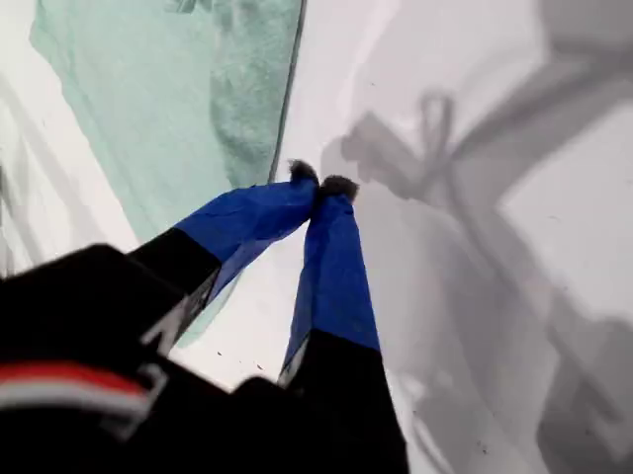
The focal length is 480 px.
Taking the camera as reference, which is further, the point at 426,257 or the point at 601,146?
the point at 426,257

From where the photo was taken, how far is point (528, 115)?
4.91 inches

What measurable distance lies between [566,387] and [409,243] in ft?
0.206

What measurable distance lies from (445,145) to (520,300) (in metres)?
0.051

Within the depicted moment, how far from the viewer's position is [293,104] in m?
0.174

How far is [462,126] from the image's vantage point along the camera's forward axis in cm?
13.7

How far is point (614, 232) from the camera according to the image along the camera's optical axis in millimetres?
122

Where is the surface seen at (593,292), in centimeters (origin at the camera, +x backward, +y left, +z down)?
(-13.1, -7.5, 1.5)

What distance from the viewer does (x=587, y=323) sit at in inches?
5.30

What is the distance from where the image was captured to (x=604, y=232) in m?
0.124

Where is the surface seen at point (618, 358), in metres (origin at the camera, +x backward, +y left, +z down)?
(-0.132, -0.083, 0.033)

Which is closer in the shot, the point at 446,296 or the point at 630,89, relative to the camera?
the point at 630,89

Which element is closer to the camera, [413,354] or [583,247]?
[583,247]

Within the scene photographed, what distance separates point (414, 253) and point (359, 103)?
0.053 meters

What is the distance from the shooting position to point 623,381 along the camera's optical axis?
5.25 inches

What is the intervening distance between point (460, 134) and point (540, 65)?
2.7cm

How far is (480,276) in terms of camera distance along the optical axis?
151 mm

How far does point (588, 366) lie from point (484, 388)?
3.6 cm

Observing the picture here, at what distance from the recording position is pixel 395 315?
0.587ft

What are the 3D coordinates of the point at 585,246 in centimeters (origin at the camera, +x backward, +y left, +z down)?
(-12.8, -7.1, 0.2)

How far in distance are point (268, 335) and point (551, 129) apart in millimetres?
150
